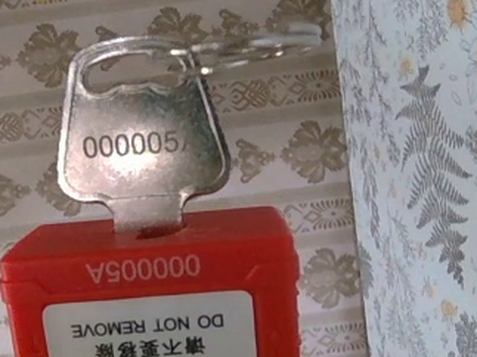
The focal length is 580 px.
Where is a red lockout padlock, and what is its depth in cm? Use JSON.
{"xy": [155, 317], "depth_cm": 7.2}
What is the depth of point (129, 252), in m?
0.072
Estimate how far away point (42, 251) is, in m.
0.076
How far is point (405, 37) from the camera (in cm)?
42.8
